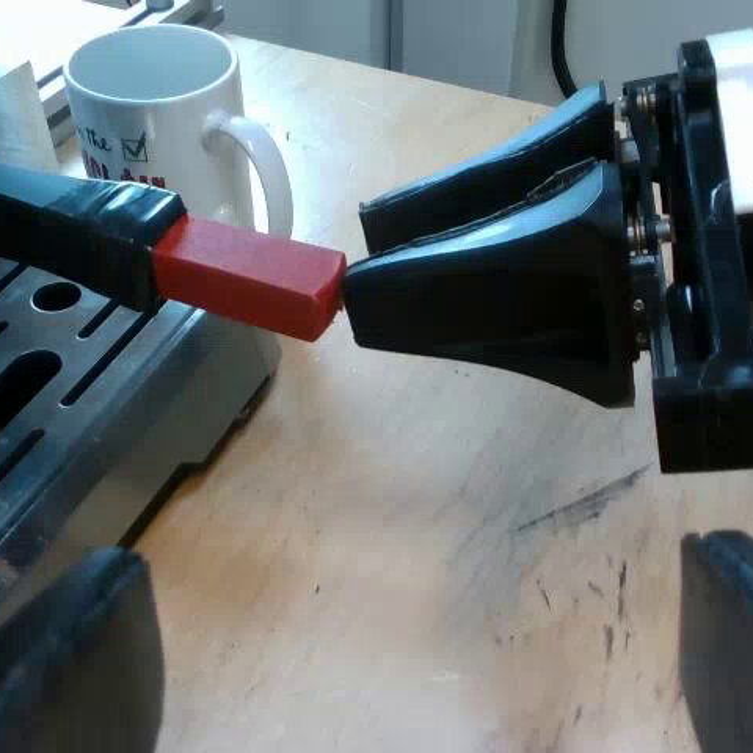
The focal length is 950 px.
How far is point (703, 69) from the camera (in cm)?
21.1
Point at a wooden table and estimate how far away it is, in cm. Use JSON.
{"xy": [477, 518], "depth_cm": 38.2}
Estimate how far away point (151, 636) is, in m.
0.118
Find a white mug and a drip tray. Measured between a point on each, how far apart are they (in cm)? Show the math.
White mug: pixel (163, 110), depth: about 42.6 cm
Drip tray: pixel (22, 392), depth: about 35.6 cm
Difference in the image plane: about 13.1 cm
Depth difference = 42.6 - 35.6 = 7.0 cm
Straight-line distance = sqrt(difference in the image plane^2 + depth difference^2) = sqrt(13.1^2 + 7.0^2) = 14.9 cm
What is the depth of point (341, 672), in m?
0.333
